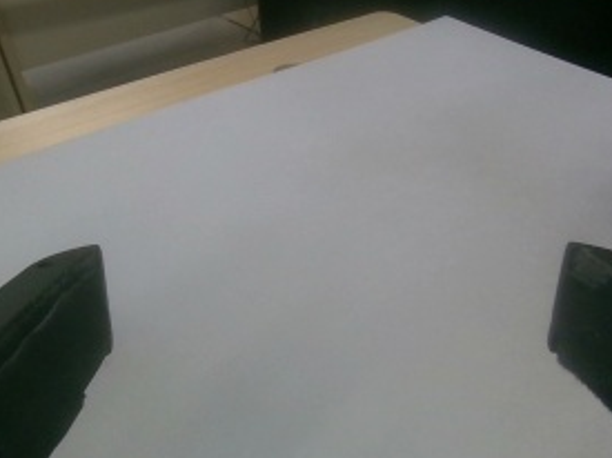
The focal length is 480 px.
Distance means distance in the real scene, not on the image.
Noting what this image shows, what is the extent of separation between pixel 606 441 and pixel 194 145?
0.326 m

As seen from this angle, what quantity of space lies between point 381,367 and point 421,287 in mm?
65

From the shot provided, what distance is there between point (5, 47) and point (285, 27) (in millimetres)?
827

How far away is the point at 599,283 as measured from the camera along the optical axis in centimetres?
8.2

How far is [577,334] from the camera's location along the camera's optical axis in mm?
88

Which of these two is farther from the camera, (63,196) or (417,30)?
(417,30)

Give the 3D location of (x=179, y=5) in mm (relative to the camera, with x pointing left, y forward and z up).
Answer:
(418, 1559, 735)

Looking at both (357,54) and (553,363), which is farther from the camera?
(357,54)

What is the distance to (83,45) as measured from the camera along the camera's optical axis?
1.416m

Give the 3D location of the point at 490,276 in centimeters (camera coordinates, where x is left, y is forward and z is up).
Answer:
(-11.6, 30.9, -3.0)

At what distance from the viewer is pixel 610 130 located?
45.8cm

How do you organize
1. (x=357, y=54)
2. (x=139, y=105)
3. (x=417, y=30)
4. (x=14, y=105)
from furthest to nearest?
(x=14, y=105) → (x=417, y=30) → (x=357, y=54) → (x=139, y=105)

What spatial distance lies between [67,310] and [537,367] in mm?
255

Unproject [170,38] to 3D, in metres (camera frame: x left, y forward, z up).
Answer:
(0.563, 1.963, 0.787)

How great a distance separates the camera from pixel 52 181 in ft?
1.117

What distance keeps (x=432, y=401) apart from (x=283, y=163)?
209mm

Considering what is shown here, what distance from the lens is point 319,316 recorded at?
0.901 feet

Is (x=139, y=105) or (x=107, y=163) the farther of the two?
(x=139, y=105)

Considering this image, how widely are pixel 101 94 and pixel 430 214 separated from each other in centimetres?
34.6

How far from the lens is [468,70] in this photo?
0.532m

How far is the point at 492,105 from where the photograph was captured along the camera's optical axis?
0.474m

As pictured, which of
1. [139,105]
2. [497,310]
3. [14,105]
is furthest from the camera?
[14,105]

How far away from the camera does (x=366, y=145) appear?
407mm
